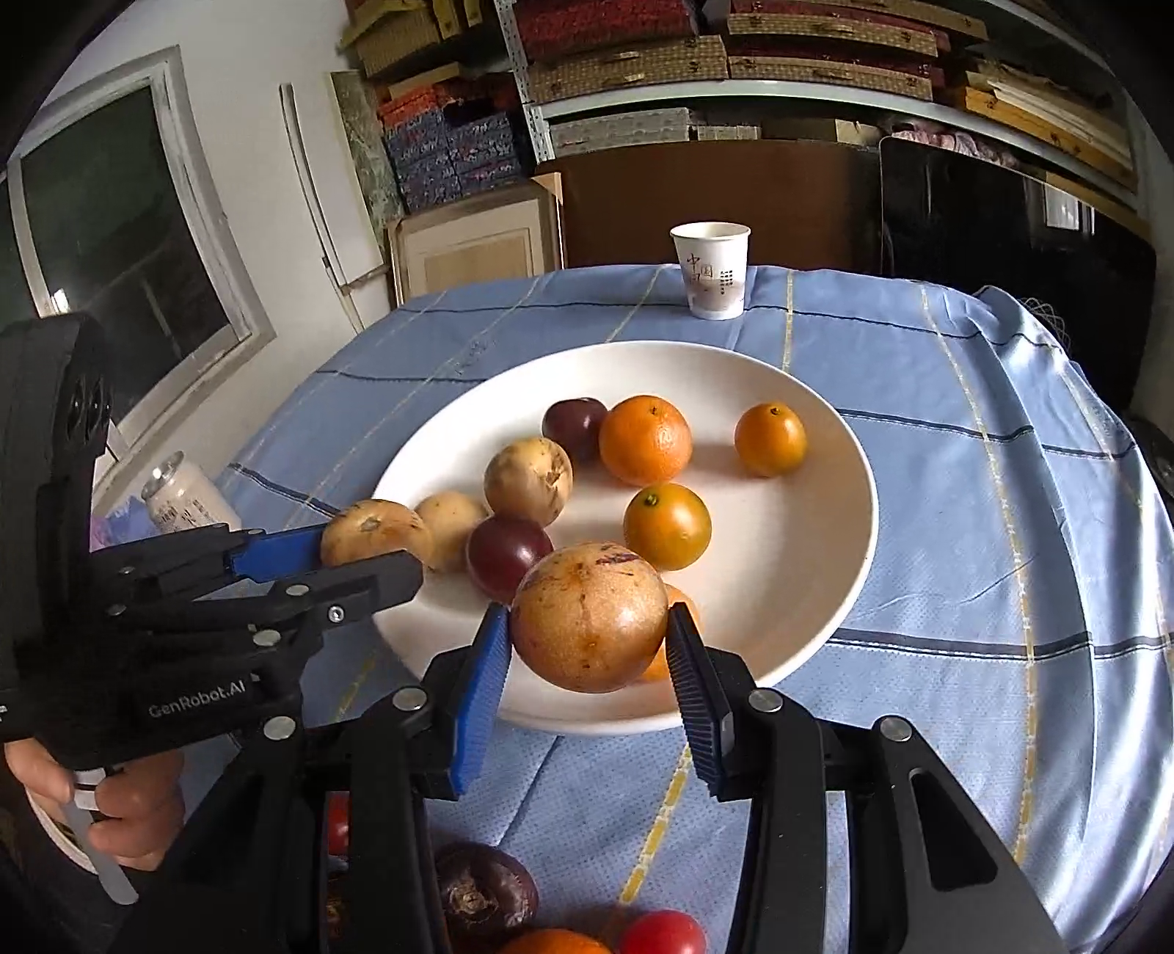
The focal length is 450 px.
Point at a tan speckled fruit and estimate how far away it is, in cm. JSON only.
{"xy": [588, 614], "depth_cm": 10.8}
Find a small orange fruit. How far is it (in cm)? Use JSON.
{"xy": [646, 439], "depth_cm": 21.4}
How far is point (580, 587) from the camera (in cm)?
11.1
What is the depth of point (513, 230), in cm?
114.0
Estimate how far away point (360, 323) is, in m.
1.350
